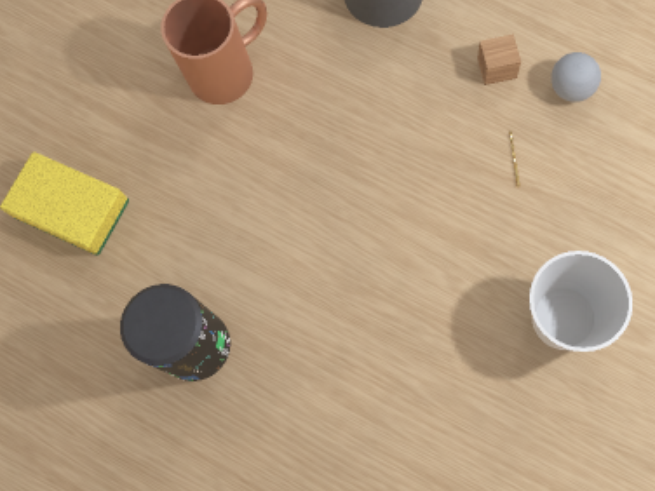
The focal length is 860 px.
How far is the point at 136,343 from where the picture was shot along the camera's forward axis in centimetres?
69.3

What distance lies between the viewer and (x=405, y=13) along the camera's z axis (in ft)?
2.838

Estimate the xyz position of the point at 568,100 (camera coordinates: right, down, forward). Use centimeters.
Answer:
(23.6, -14.2, 82.3)

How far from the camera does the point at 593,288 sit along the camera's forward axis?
30.05 inches

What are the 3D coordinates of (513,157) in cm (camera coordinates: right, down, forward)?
(18.2, -8.7, 83.2)

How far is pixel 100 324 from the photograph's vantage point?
0.827 m

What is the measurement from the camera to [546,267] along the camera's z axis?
71.9 cm

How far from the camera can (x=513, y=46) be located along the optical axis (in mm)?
825

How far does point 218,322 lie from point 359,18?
34.6cm

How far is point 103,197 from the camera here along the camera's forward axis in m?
0.826

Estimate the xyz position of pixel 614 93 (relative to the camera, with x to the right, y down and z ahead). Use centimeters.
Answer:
(28.7, -15.3, 84.1)

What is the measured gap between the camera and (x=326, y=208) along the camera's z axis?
0.837 meters

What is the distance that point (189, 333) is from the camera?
0.692 m
